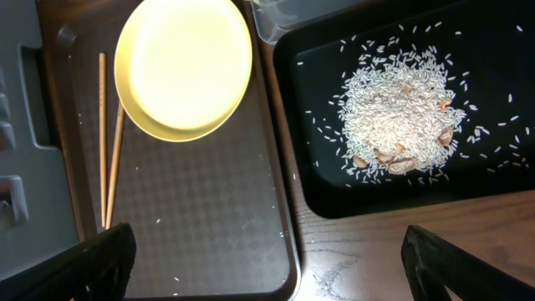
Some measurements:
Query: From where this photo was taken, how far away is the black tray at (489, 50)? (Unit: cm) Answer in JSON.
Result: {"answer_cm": 24.9}
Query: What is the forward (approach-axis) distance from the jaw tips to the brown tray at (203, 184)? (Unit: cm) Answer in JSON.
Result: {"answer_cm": 21.6}
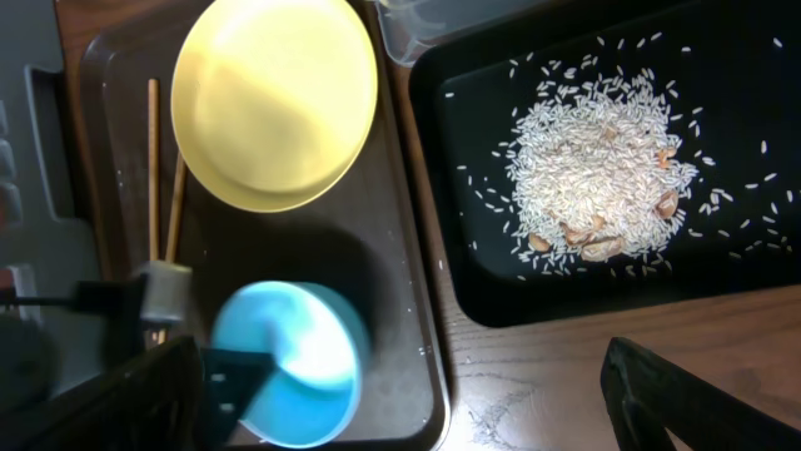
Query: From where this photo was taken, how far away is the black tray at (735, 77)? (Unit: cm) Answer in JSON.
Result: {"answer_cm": 24.9}
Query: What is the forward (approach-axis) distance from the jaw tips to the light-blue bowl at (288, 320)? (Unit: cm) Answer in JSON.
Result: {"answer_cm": 18.6}
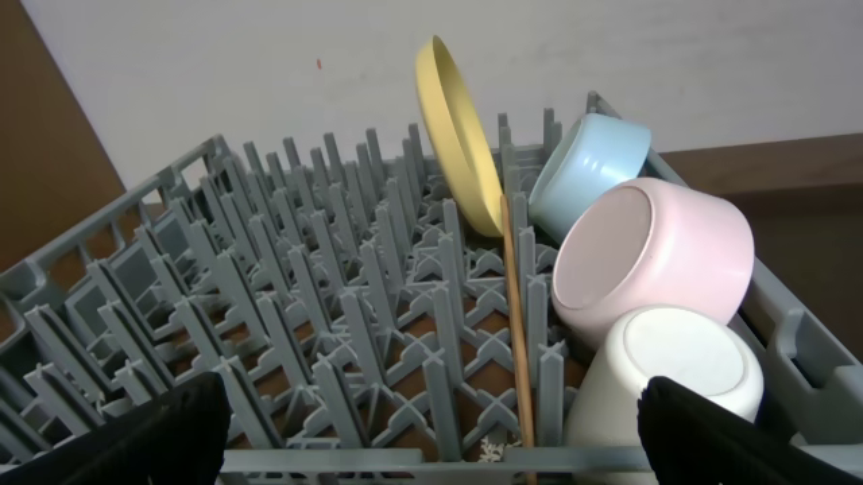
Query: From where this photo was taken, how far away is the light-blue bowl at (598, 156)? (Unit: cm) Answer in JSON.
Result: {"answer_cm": 32.0}
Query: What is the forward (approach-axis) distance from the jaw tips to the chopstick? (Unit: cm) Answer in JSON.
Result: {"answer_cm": 17.9}
